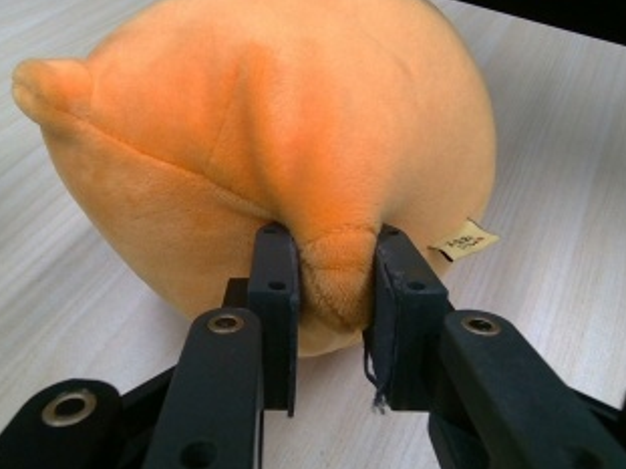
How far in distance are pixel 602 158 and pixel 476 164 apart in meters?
0.176

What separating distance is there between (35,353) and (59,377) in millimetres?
15

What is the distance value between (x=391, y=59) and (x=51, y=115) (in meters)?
0.073

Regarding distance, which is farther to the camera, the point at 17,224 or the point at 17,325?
the point at 17,224

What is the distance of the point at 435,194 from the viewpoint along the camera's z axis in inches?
4.01

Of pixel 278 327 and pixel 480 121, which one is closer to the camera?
pixel 278 327

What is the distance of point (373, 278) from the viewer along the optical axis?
88 millimetres

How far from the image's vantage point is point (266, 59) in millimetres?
87

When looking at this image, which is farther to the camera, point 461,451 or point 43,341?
point 43,341

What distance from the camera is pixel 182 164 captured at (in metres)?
0.091

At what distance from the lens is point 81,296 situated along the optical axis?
175 millimetres

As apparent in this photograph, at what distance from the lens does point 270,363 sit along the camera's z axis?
3.02 inches

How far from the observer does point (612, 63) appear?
30.3 cm

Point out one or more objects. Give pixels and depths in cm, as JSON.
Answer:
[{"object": "plush", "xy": [339, 282], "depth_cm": 8.7}, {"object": "small label", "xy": [463, 238], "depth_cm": 10.7}]

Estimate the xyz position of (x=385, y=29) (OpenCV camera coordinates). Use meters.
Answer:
(0.016, -0.046, 0.099)

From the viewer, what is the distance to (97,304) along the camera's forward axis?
17.4cm

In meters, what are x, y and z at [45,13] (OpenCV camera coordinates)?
(-0.201, -0.166, 0.315)

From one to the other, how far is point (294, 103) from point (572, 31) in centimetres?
37.5
